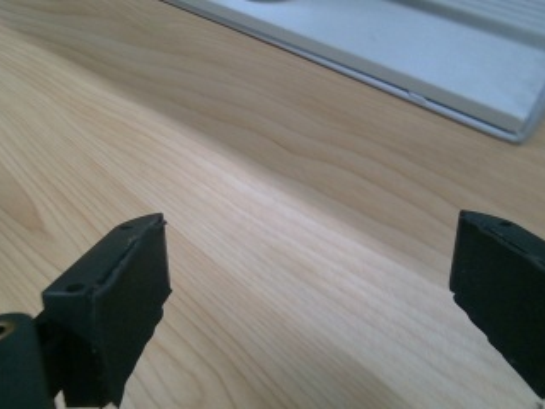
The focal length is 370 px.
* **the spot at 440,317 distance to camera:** 0.138 meters
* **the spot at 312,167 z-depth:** 0.185 meters
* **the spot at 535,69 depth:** 0.205 meters
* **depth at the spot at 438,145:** 0.193 meters
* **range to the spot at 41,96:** 0.224 meters
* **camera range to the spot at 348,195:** 0.174 meters
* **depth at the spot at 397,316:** 0.139 meters
